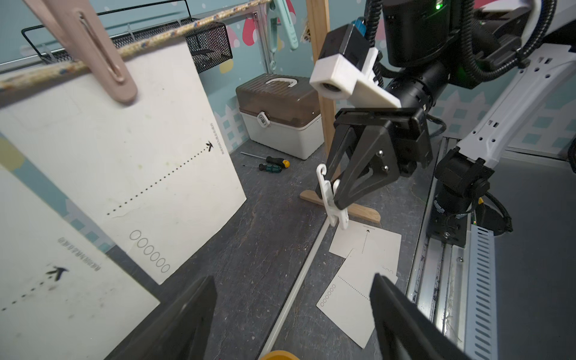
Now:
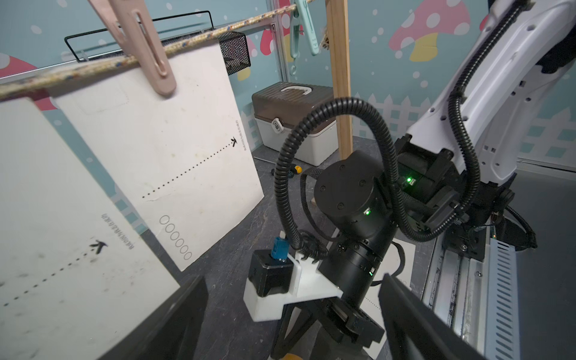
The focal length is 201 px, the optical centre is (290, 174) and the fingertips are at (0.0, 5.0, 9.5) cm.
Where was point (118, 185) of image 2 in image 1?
[76, 203]
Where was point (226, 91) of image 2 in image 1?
[197, 93]
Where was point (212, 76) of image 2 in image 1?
[180, 77]
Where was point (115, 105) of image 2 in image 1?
[64, 117]
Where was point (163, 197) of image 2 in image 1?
[131, 211]
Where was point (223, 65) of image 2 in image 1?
[191, 64]
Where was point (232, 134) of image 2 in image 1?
[208, 138]
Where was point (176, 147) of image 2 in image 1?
[143, 157]
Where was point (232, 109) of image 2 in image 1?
[205, 112]
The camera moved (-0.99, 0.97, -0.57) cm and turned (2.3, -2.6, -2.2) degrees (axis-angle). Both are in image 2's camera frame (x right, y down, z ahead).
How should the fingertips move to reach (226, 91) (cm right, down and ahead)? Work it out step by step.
Match in image 1: (197, 93)
Lens distortion: small
Corrected for the turn = (197, 93) rotated by (-2.3, 2.6, 2.2) degrees = (212, 100)
Disparity in x = 212 - 226 = -14 px
Pixels from centre = 212 - 290 = -78 px
Depth = (focal length × move right - pixels from centre × move ahead) / disparity = (201 × (-0.99) - (-78) × (-0.57)) / (-14) = (-198.99 - 44.46) / (-14) = -243.45 / (-14) = 17.4 cm
Right of the camera ≈ -5.6 cm
Down from the camera ≈ -6.7 cm
From the fingertips = (right, down, depth) - fingertips = (-5.6, -6.7, 17.4) - (0.0, 5.0, 9.5) = (-5.6, -11.7, 7.9) cm
Between the fingers? no
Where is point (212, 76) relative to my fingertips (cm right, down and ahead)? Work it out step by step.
Match in image 1: (180, 77)
Lens distortion: small
Corrected for the turn = (180, 77) rotated by (-2.3, 2.6, 2.2) degrees = (197, 85)
Disparity in x = 197 - 212 = -15 px
Pixels from centre = 197 - 290 = -93 px
Depth = (focal length × move right - pixels from centre × move ahead) / disparity = (201 × (-0.99) - (-93) × (-0.57)) / (-15) = (-198.99 - 53.01) / (-15) = -252 / (-15) = 16.8 cm
Right of the camera ≈ -6.5 cm
Down from the camera ≈ -7.7 cm
From the fingertips = (right, down, depth) - fingertips = (-6.5, -7.7, 16.8) - (0.0, 5.0, 9.5) = (-6.5, -12.7, 7.3) cm
Between the fingers? no
